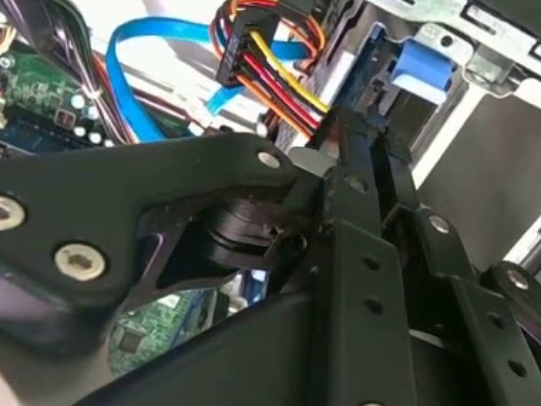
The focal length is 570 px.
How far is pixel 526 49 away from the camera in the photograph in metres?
0.143

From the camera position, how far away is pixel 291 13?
0.472ft

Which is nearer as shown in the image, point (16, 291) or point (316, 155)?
point (16, 291)

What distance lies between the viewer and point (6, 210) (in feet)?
0.242

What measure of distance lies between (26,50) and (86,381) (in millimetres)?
298

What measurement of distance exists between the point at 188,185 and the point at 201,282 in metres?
0.031

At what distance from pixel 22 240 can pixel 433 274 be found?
2.73 inches

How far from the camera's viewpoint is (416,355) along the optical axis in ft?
0.285

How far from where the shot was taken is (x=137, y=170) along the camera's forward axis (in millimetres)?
91

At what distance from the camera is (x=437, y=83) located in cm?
16.1

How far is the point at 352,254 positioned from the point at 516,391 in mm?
31

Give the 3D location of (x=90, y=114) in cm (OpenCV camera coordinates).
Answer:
(-10.1, -5.0, 32.7)

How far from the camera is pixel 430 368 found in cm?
8.5

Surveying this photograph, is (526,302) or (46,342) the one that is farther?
(526,302)

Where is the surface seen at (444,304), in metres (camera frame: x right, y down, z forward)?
(0.031, 0.018, 0.099)

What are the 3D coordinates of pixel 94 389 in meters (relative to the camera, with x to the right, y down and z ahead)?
(-0.021, 0.022, 0.070)

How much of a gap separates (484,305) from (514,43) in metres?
0.082

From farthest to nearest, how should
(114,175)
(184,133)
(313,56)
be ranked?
(184,133) > (313,56) > (114,175)

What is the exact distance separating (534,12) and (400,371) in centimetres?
10.5

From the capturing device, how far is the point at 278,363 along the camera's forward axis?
75mm

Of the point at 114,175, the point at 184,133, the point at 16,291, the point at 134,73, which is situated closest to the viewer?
the point at 16,291

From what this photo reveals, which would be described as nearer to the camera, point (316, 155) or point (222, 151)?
point (222, 151)

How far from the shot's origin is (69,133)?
33.9 centimetres
